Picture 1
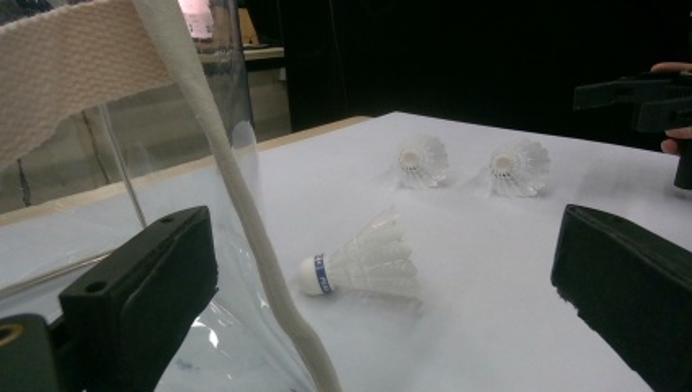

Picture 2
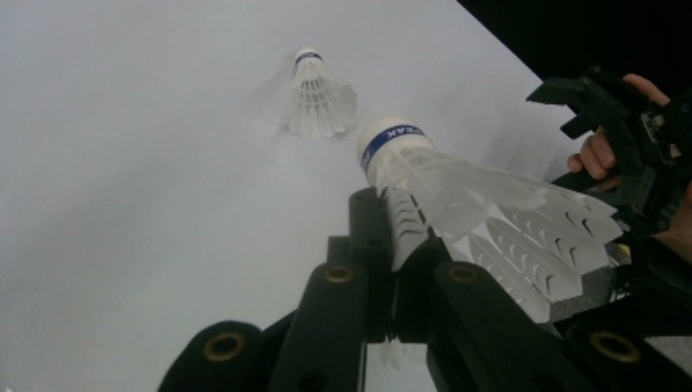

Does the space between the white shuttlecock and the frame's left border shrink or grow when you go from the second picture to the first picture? grow
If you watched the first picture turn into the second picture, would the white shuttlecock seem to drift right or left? left
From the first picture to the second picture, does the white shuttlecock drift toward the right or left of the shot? left
